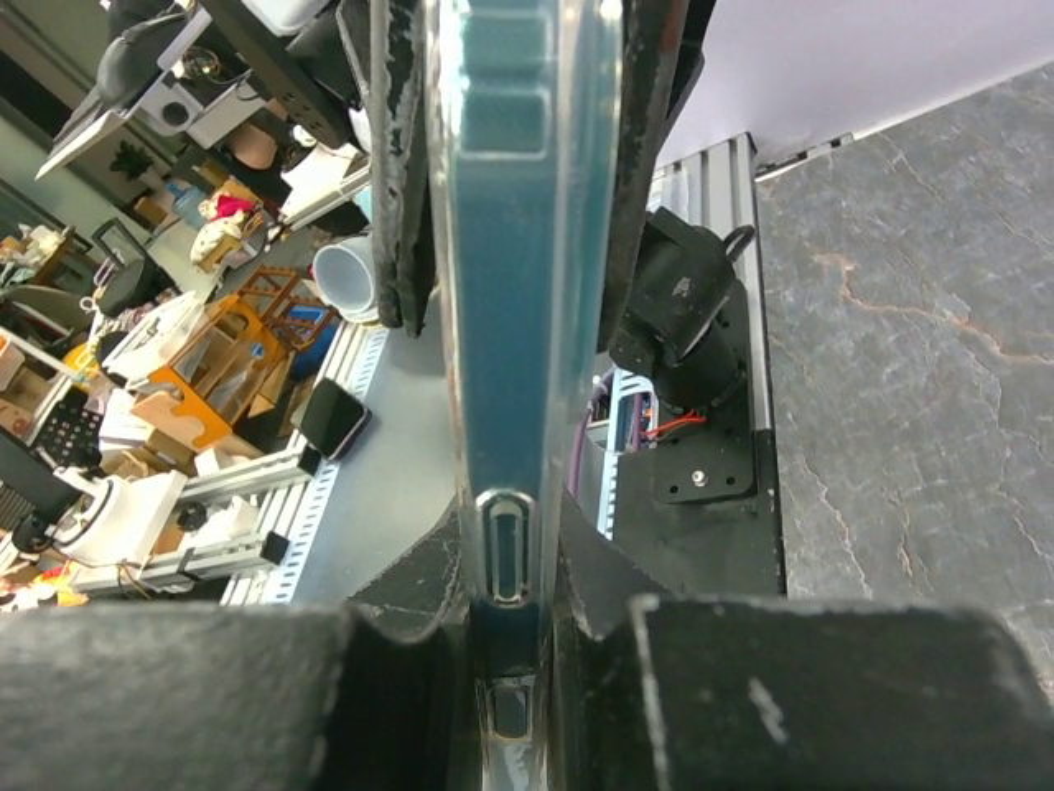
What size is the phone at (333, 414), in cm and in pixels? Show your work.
Real size ≈ 7.1 cm
Edges: (311, 444), (349, 395)
Apparent size = √((349 − 311)² + (444 − 395)²) = 62 px
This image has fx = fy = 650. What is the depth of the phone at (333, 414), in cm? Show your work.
Distance = focal length × real size / apparent size = 650 × 7.1 / 62 = 74.4 cm
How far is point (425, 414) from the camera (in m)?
0.688
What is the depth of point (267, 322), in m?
2.943
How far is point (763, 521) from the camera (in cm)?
40.6
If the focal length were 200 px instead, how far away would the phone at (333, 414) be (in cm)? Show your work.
Distance = focal length × real size / apparent size = 200 × 7.1 / 62 = 22.9 cm
